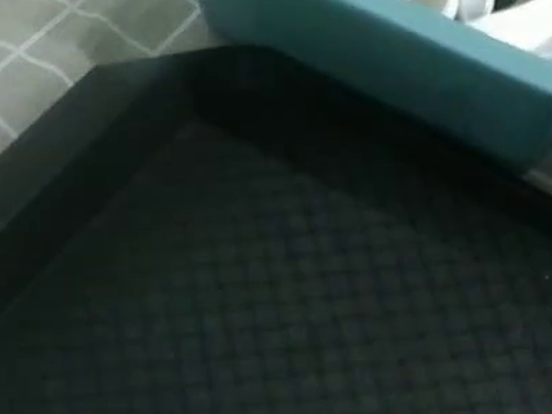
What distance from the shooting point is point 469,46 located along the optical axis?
1.499ft

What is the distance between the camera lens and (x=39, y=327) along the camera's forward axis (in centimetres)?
47.3

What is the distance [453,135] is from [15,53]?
19.7cm

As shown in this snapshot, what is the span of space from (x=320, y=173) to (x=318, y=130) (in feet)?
0.077

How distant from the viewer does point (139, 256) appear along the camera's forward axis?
496 millimetres

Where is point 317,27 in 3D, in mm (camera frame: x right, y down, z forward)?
(17, -73, 511)

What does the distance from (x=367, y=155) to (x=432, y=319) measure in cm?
8.4

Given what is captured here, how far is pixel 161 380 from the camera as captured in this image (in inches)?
18.23

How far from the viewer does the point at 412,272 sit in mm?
499

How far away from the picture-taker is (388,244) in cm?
50.6

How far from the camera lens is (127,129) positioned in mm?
513

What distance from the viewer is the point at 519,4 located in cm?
54.3

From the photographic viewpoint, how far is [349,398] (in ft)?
1.520

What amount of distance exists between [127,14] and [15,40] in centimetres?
5.3

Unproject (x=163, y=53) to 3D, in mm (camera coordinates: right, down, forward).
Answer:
(-51, -69, 564)

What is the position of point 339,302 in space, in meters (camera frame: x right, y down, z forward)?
(0.025, 0.037, 0.488)

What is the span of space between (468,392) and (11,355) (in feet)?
0.559

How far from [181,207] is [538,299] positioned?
14.6 cm
